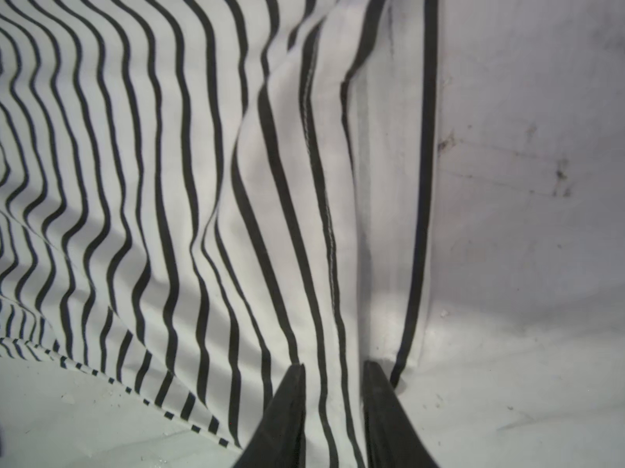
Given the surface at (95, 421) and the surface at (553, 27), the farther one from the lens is the surface at (95, 421).
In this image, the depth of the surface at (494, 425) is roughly 11.8cm.
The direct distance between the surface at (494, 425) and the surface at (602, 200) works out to 10.2cm.
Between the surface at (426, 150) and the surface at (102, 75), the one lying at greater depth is the surface at (102, 75).
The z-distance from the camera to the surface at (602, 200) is 8.8cm.
